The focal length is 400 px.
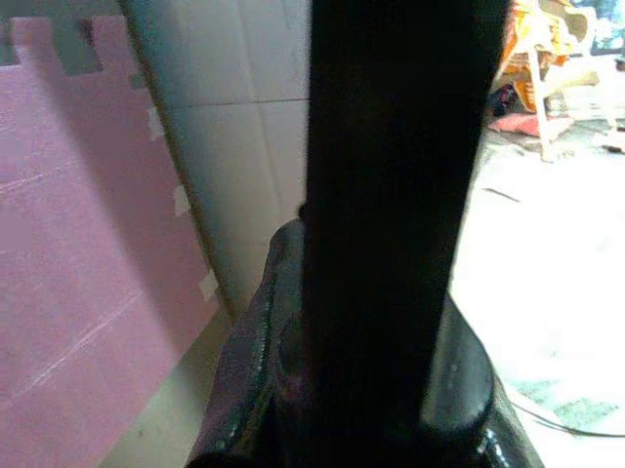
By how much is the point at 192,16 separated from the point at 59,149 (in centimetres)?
27.4

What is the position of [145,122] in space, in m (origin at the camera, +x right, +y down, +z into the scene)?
(-0.200, -0.128, 0.471)

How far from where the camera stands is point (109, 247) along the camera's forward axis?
418 millimetres

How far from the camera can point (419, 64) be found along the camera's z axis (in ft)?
0.155

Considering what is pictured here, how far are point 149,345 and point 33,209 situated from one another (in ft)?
0.684

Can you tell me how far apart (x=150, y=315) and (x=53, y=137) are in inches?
8.74

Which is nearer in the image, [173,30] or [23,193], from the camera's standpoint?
[23,193]

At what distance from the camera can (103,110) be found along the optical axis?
1.351 ft

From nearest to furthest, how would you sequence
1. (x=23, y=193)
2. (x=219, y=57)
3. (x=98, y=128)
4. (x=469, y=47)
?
1. (x=469, y=47)
2. (x=23, y=193)
3. (x=98, y=128)
4. (x=219, y=57)

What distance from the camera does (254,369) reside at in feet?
0.199

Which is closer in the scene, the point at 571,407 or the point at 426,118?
the point at 426,118

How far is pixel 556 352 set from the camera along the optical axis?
3.279 feet

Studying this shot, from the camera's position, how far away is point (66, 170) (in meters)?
0.372

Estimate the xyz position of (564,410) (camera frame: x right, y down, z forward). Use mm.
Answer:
(554, 399, 873)

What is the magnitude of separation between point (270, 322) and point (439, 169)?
3.7 centimetres

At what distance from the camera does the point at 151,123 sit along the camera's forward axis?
483 millimetres

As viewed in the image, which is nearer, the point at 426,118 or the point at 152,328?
the point at 426,118

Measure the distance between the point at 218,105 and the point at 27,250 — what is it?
1.085ft

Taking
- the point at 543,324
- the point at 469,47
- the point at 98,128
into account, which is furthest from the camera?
the point at 543,324

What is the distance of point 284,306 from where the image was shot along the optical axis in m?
0.069

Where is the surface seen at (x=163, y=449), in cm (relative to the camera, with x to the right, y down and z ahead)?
(-19.5, 28.6, 51.7)

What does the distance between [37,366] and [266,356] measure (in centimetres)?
38.0

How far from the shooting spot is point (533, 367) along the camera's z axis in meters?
0.972
